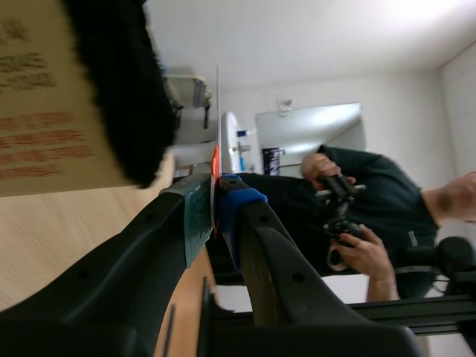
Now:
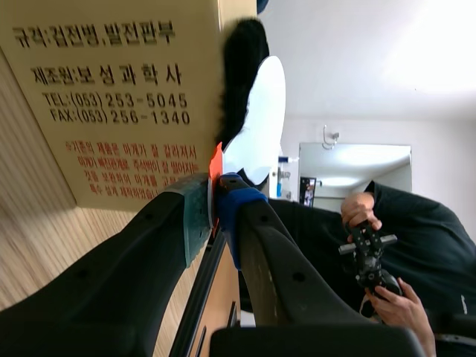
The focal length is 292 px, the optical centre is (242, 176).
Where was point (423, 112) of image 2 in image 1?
[367, 68]
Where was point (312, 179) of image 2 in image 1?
[274, 149]
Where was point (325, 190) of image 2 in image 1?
[287, 158]
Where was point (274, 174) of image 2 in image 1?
[235, 149]
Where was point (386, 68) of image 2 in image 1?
[326, 27]
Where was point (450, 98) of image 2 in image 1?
[389, 51]
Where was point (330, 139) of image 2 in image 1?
[284, 106]
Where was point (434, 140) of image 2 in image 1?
[381, 94]
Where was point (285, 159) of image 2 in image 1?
[243, 132]
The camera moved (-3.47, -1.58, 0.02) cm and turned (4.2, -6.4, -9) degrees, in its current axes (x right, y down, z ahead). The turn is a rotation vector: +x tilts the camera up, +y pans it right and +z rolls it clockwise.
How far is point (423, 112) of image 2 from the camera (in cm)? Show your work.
In image 1: (367, 68)
Lens distortion: small
Without the rotation = (367, 68) rotated by (-4.2, 6.4, 9) degrees = (419, 110)
Disparity in x = 419 − 423 = -4 px, too small to triangulate
Estimated depth ≈ 219.6 cm
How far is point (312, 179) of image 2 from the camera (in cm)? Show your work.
In image 1: (274, 149)
Lens distortion: small
Without the rotation = (274, 149) rotated by (-4.2, 6.4, 9) degrees = (310, 178)
Disparity in x = 310 − 312 = -2 px, too small to triangulate
Estimated depth ≈ 295.3 cm
